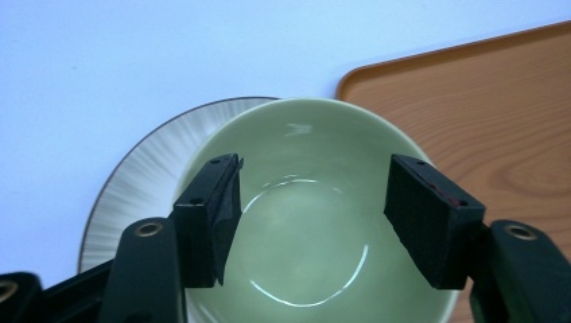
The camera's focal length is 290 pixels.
How far from the camera would you say the surface at (399, 123) is?
=> About 0.227 m
Please tell me whether the surface at (233, 187) or the surface at (329, 264) is farther from the camera.
=> The surface at (329, 264)
Of the surface at (552, 224) and the surface at (4, 211), which is a longer way from the camera?
=> The surface at (552, 224)
